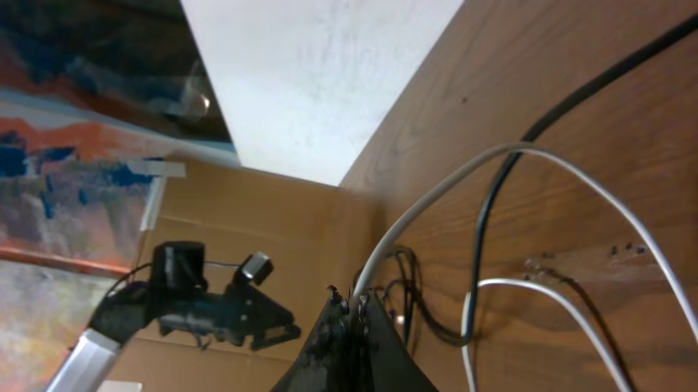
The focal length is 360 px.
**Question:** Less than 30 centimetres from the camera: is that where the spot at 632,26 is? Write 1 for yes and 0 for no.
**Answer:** 1

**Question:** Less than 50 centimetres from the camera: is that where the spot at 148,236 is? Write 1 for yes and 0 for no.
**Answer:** 0

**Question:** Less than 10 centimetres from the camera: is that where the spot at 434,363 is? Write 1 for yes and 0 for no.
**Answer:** 0

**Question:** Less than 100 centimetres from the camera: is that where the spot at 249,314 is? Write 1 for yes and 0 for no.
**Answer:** 1

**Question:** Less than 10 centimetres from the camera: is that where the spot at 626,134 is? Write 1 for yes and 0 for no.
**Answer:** 0

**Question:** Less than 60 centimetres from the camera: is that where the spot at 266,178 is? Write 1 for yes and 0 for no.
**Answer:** 0

